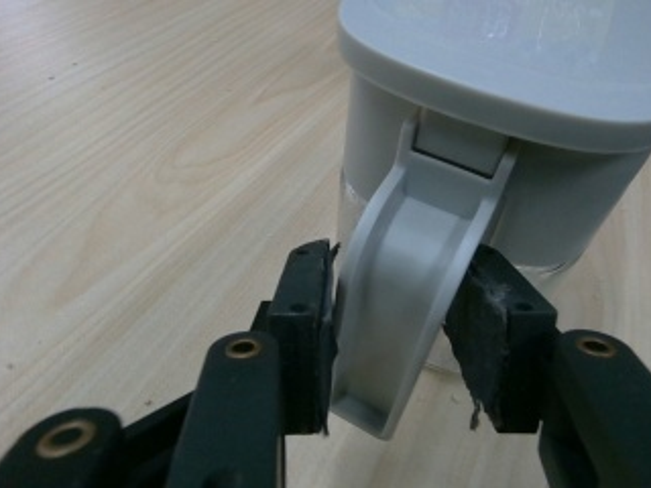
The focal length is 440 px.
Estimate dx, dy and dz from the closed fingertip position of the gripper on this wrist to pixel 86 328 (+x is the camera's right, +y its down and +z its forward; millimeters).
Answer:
(-106, 24, 56)

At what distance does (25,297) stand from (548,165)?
0.188m

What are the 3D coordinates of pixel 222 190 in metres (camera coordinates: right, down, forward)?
(-0.050, -0.027, 0.221)

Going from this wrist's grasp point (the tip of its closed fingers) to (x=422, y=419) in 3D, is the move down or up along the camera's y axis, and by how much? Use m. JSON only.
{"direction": "down", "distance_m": 0.053}

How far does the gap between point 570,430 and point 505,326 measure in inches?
0.70

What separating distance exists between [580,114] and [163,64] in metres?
0.287

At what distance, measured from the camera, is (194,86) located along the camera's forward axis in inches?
11.17

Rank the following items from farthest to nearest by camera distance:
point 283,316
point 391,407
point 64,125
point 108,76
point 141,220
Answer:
point 108,76
point 64,125
point 141,220
point 391,407
point 283,316

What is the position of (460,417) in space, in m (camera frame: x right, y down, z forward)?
(0.047, 0.060, 0.150)

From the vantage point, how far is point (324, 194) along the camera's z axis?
0.222 metres

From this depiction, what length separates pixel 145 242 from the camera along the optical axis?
19.7cm

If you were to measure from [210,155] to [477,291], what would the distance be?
18.8 cm

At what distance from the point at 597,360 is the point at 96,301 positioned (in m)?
0.172

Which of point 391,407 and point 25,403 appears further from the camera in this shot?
point 25,403

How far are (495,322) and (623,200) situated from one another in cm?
20.5

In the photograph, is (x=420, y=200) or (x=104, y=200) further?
(x=104, y=200)

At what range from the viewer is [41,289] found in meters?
0.179

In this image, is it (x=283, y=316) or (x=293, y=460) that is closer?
(x=283, y=316)

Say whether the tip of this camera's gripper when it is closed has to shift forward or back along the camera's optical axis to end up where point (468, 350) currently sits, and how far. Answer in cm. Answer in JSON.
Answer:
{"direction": "back", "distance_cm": 2.4}

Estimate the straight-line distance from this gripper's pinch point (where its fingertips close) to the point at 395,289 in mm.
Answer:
29

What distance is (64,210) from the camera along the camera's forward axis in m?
0.208

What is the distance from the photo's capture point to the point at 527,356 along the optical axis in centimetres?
7.2

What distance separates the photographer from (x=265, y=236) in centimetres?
20.2

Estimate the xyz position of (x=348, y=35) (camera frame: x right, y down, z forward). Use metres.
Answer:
(0.005, -0.039, 0.083)

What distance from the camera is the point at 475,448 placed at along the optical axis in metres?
0.143

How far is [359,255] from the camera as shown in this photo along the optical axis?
0.082m

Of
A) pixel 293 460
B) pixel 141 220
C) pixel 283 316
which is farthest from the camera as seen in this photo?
pixel 141 220
